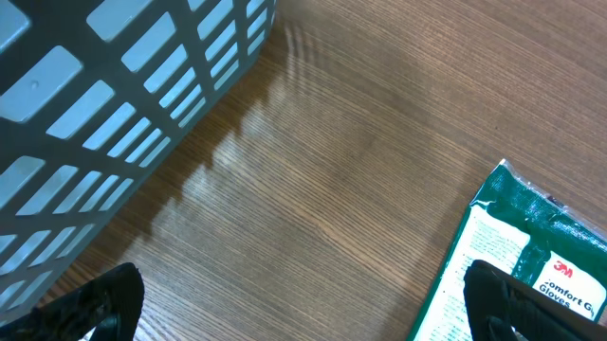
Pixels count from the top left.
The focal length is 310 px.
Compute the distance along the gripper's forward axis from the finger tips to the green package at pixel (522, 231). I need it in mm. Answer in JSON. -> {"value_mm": 138}
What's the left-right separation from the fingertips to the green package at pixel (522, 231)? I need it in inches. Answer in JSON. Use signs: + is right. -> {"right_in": 7.2}
